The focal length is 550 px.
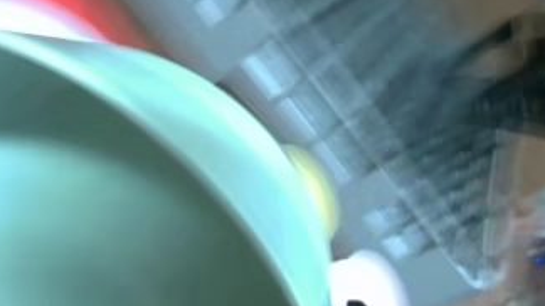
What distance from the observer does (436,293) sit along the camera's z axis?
53.1 centimetres

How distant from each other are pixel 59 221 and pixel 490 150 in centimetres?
68.5

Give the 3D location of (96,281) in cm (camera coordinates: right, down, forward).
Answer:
(-4.8, 3.5, 15.7)

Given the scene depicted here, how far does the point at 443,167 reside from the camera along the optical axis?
1.985 ft

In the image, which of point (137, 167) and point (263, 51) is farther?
point (263, 51)

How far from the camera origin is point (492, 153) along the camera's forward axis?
73.0cm

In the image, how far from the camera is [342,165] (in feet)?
1.67

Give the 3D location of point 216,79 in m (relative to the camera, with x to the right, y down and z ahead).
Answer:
(-0.052, -0.070, 0.526)

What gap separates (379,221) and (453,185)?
12.4cm

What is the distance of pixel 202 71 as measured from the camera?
52.4cm

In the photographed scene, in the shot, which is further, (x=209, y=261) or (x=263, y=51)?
(x=263, y=51)

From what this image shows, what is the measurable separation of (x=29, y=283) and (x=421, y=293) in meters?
0.45

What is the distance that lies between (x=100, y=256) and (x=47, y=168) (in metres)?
0.03

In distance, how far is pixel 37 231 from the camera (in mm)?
155

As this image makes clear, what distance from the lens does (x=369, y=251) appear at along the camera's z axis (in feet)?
1.77

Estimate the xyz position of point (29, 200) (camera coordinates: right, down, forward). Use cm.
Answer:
(-6.4, 1.3, 15.3)

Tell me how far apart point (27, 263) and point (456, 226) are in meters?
0.46

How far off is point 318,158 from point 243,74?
10.6 centimetres

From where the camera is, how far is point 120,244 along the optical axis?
155mm

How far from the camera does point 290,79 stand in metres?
0.49
